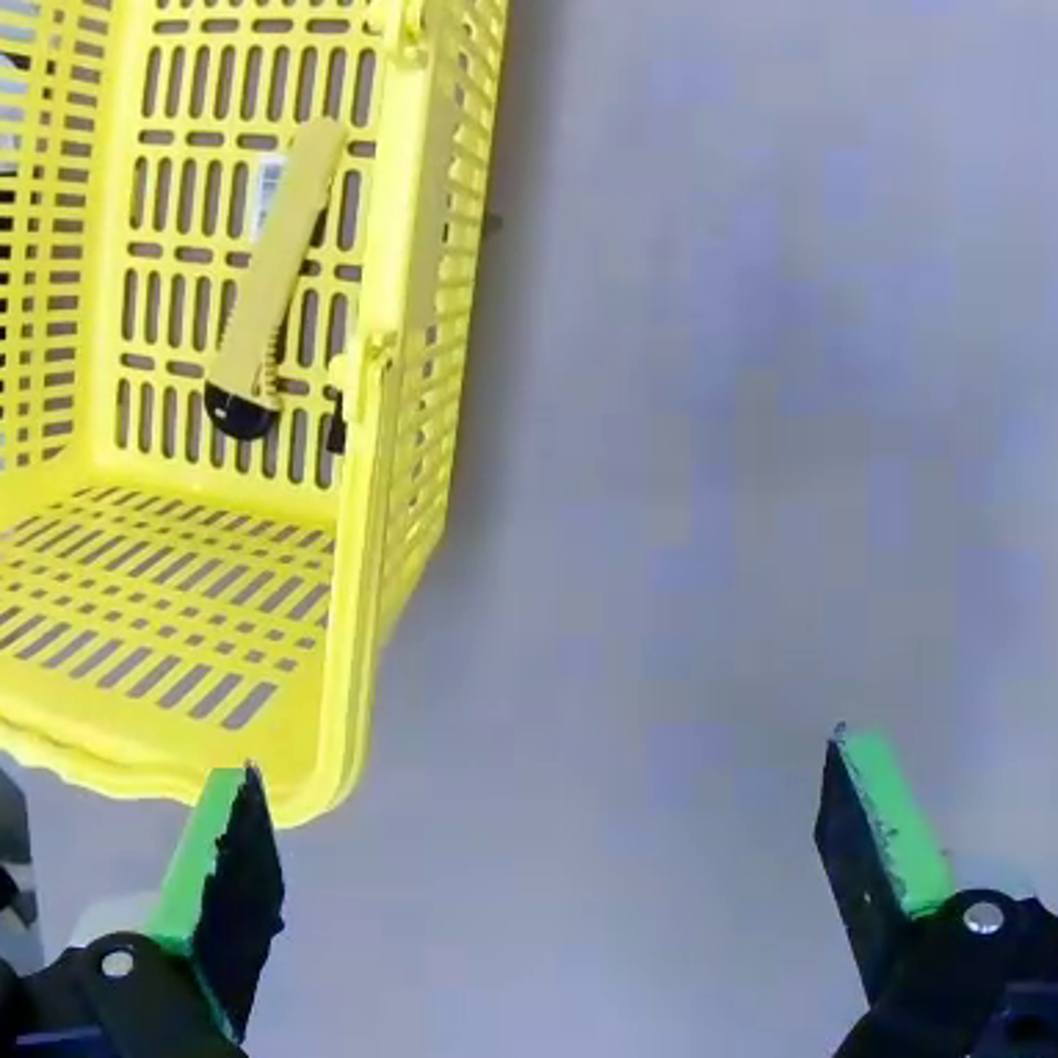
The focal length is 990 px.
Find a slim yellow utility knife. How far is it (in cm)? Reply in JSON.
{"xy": [269, 288], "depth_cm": 42.2}
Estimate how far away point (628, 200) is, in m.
0.394
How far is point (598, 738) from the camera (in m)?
0.450
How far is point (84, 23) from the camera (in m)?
0.399
